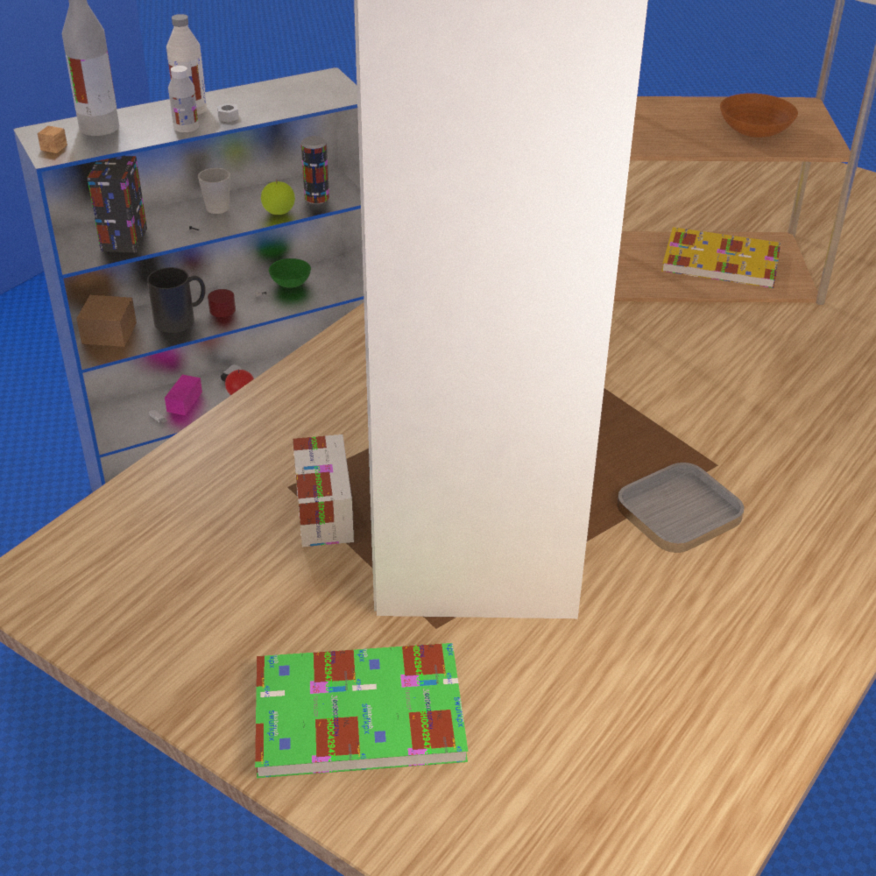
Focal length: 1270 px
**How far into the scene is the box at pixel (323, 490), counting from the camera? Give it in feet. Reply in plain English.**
The box at pixel (323, 490) sits 5.0 feet from the camera.

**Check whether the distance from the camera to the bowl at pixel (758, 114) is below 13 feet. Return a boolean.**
true

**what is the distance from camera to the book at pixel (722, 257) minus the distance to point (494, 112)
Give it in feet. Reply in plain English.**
With point (494, 112) set to zero depth, the book at pixel (722, 257) sits at 3.2 feet.

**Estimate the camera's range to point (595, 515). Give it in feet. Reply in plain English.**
The depth of point (595, 515) is 5.3 feet.

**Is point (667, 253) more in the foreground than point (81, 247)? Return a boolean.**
true

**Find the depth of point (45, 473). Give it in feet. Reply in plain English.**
In camera coordinates, point (45, 473) has a depth of 10.0 feet.

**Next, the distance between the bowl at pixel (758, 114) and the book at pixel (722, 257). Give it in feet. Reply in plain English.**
The distance separating the bowl at pixel (758, 114) and the book at pixel (722, 257) is roughly 0.8 feet.

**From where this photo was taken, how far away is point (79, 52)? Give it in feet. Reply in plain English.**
In camera coordinates, point (79, 52) has a depth of 7.6 feet.

